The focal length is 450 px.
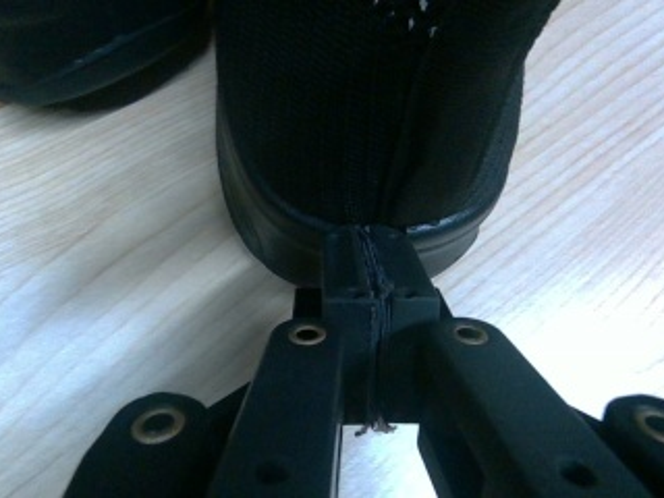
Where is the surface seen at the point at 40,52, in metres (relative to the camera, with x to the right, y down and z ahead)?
(-0.080, -0.054, 0.121)

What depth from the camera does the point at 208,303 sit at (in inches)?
5.36

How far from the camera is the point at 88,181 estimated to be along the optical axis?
0.144 m

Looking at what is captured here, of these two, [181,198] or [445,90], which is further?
[181,198]

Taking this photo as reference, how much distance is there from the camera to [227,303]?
13.7 centimetres

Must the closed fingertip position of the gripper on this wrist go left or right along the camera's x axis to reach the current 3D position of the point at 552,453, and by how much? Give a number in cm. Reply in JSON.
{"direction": "right", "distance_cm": 1.9}

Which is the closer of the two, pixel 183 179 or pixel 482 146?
pixel 482 146

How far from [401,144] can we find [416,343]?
40mm

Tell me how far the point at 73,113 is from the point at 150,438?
0.136 m

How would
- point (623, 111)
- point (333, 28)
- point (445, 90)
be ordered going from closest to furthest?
point (333, 28)
point (445, 90)
point (623, 111)

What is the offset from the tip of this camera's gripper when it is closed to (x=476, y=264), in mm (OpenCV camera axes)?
(41, -2, 37)

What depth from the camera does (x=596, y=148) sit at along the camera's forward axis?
0.566 feet

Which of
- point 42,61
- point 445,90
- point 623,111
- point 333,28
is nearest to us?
point 333,28

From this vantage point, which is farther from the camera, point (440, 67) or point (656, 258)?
point (656, 258)

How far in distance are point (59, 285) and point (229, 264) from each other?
51mm

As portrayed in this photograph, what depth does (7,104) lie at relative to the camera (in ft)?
0.491

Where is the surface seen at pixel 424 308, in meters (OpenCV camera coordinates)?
(0.016, 0.010, 0.079)

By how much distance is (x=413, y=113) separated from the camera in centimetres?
9.9

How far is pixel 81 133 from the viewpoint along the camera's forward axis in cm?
15.0

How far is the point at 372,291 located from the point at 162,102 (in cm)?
11.8

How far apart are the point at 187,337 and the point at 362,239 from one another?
67 millimetres

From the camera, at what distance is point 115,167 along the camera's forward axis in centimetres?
14.7

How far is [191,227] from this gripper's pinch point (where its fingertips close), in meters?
0.061

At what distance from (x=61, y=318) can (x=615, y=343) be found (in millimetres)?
172

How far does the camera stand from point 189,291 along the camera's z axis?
137mm

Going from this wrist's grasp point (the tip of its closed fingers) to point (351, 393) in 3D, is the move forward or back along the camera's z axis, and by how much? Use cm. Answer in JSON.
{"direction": "back", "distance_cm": 3.1}

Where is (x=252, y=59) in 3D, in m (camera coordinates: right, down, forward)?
(-0.014, -0.034, 0.080)
